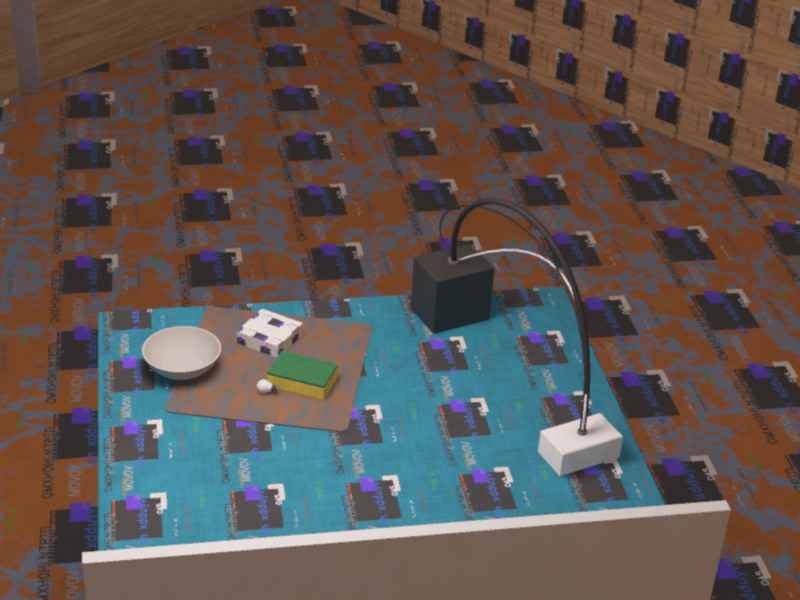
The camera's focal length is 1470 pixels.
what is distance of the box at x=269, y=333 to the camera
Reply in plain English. Estimated at 2.61 m.
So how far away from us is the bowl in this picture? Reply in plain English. About 2.59 m.
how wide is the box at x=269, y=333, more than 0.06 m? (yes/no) Yes.
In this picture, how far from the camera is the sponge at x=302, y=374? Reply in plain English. About 2.51 m.
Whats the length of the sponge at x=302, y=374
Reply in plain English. 0.11 m, roughly.
